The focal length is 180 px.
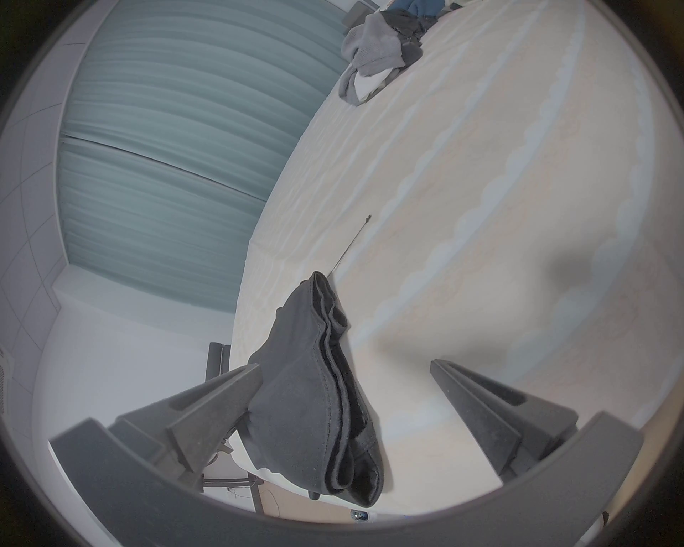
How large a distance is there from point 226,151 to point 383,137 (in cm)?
152.0

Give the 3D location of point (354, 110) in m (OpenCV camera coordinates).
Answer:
(0.030, -0.373, 0.335)

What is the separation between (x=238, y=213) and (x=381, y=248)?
1712mm

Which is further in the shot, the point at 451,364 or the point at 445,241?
the point at 445,241

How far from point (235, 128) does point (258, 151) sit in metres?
0.260

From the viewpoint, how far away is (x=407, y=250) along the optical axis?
138mm

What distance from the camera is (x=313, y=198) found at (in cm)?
35.3

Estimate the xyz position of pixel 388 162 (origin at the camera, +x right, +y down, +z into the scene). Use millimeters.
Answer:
(53, -125, 185)

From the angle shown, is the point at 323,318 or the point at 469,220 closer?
the point at 469,220

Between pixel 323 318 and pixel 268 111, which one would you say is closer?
pixel 323 318

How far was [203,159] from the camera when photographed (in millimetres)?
1089

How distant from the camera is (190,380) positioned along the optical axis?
5.091ft

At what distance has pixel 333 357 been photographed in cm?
15.6

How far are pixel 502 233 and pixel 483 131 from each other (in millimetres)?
90

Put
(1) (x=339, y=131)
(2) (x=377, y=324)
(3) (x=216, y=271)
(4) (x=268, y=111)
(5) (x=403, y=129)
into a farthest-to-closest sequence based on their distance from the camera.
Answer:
(3) (x=216, y=271) > (4) (x=268, y=111) > (1) (x=339, y=131) > (5) (x=403, y=129) > (2) (x=377, y=324)

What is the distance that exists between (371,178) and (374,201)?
40mm

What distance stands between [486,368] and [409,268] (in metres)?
0.082

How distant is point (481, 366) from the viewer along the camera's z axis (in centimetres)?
7.4

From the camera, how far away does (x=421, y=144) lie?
14.9 centimetres

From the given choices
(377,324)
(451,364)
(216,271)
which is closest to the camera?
(451,364)

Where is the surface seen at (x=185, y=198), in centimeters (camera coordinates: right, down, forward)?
(-134.6, -64.8, 122.6)

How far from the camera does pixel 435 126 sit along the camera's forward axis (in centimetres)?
13.9

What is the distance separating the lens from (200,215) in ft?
4.494
